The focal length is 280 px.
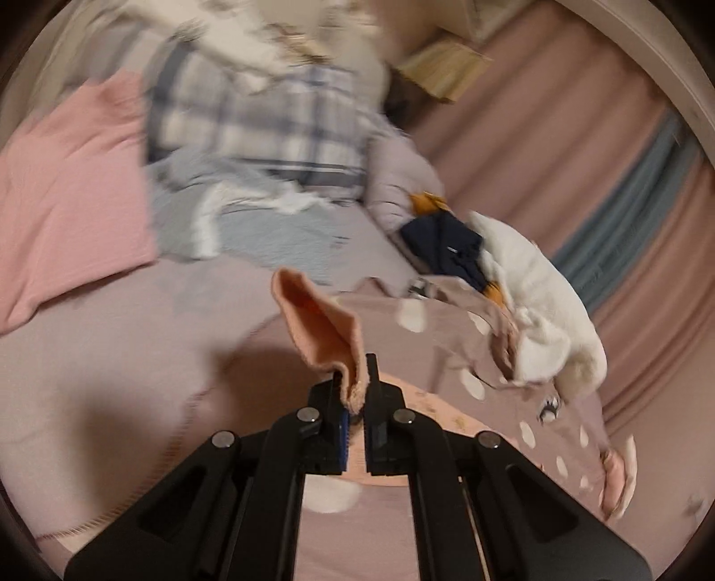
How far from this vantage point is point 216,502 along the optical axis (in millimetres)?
41

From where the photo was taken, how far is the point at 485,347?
489 millimetres

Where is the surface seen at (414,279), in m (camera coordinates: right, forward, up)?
(0.118, 0.569, 0.028)

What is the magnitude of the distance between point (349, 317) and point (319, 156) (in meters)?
0.398

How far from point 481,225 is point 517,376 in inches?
15.38

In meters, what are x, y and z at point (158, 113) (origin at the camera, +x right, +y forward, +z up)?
(-0.214, 0.186, 0.191)

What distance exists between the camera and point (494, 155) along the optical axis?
1.098 metres

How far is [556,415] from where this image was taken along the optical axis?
49.3 centimetres

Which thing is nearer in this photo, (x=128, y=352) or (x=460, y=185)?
(x=128, y=352)

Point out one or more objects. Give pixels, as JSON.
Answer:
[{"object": "peach sleeve cuff", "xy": [322, 331]}]

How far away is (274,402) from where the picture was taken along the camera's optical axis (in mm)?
183

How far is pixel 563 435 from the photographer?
0.474 metres

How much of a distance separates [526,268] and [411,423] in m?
0.654

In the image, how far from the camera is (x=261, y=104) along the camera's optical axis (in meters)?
0.289

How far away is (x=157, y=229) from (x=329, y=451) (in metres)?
0.239

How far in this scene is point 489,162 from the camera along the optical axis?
1.121 meters

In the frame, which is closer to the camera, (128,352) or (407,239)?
(128,352)

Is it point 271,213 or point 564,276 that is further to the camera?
point 564,276
